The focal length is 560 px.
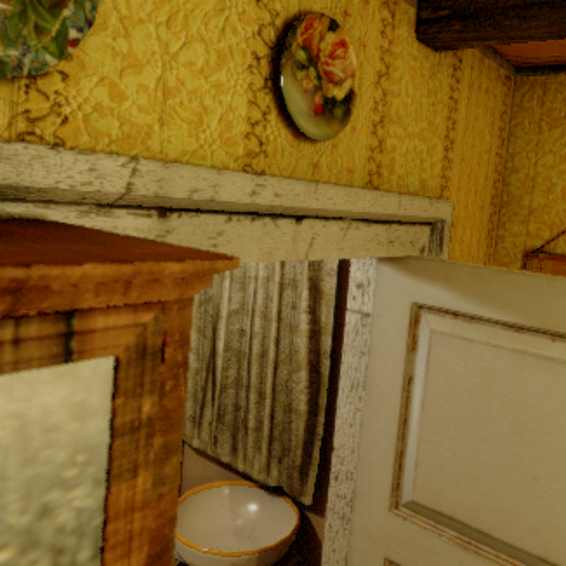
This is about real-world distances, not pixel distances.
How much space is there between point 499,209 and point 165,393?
213 cm

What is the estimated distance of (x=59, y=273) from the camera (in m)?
0.45

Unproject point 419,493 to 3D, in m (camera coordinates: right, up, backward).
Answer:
(0.44, -0.65, -1.76)

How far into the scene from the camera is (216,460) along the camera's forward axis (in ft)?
12.3

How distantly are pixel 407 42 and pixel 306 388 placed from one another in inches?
75.1

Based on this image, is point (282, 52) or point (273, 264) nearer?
point (282, 52)

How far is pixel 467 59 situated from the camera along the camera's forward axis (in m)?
1.93

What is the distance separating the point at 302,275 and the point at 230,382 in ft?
2.96

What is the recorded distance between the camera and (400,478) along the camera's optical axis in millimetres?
1828

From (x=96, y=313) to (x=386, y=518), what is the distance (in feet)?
5.30

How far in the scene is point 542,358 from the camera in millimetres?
1472

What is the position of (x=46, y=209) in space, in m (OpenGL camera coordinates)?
(-0.36, 0.12, -0.89)

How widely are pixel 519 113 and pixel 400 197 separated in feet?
3.55

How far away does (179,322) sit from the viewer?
580mm

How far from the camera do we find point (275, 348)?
318 centimetres

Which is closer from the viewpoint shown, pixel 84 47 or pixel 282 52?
pixel 84 47

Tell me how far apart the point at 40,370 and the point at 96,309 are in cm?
6

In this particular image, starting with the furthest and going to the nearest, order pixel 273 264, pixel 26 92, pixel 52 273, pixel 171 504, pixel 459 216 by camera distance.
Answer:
pixel 273 264 → pixel 459 216 → pixel 26 92 → pixel 171 504 → pixel 52 273

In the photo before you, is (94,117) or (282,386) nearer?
(94,117)

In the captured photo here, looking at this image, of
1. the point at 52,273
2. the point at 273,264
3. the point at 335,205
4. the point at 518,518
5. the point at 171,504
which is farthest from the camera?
the point at 273,264

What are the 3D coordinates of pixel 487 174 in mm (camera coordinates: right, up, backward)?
(853, 456, -2212)

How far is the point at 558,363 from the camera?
145cm

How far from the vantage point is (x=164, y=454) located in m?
0.60
